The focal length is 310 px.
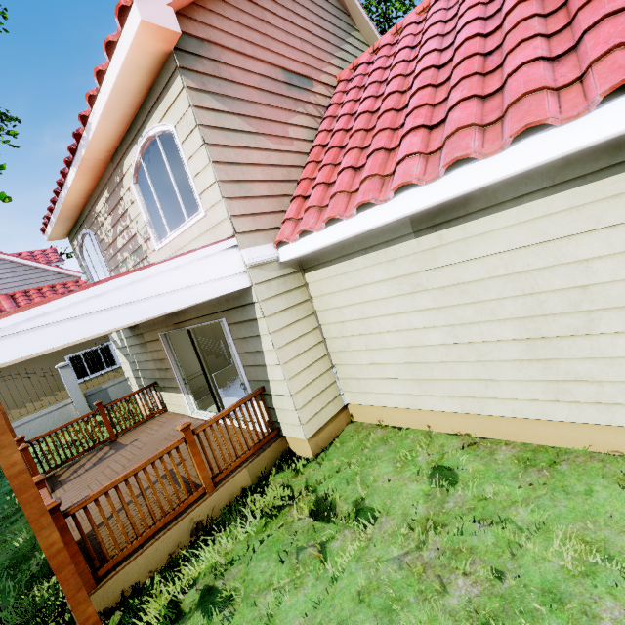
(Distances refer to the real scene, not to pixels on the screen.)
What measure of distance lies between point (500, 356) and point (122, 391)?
45.9 ft

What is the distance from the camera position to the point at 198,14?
444 cm

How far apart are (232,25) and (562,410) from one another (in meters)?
6.99

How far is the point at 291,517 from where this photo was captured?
12.6 ft

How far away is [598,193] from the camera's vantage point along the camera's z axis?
275 centimetres

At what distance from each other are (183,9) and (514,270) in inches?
215

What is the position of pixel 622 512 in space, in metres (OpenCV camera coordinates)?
(2.68, 1.73, 2.70)

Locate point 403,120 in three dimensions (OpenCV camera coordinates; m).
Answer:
(1.17, -2.46, 4.00)

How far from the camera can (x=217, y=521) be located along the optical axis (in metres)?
4.08

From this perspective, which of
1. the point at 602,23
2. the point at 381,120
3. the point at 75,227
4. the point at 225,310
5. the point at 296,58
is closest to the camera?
the point at 602,23

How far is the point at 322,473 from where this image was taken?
4484 millimetres

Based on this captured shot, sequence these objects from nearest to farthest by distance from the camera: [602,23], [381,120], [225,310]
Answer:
[602,23]
[381,120]
[225,310]

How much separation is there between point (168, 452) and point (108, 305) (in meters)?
2.00

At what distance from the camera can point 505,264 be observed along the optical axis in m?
3.37

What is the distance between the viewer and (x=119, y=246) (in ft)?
23.6

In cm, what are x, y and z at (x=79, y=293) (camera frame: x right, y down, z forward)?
(-227, -19, 304)

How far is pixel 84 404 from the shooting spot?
39.1 feet

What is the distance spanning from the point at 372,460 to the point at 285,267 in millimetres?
3140

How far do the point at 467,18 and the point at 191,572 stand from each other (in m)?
7.43

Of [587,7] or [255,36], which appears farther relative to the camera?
[255,36]

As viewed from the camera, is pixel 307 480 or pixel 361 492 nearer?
pixel 361 492

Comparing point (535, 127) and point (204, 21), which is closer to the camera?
point (535, 127)

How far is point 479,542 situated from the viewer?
2.84 m
